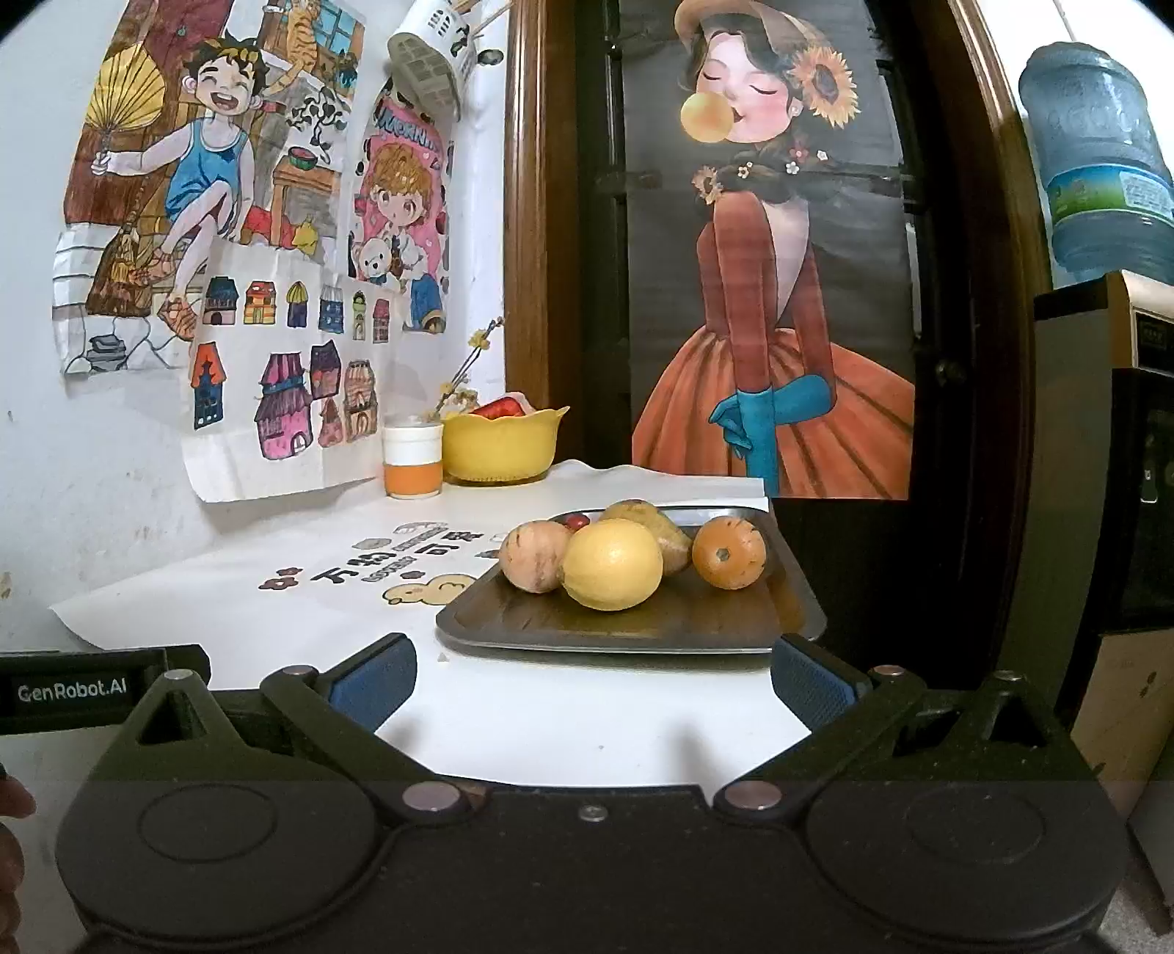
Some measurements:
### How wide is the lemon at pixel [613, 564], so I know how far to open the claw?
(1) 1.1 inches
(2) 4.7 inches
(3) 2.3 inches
3

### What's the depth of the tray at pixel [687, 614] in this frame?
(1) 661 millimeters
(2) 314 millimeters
2

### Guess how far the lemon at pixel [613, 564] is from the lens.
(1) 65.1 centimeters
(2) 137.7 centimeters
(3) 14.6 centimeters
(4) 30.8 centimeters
4

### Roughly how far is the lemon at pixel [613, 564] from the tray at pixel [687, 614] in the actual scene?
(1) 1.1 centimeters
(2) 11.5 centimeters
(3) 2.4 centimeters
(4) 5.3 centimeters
4

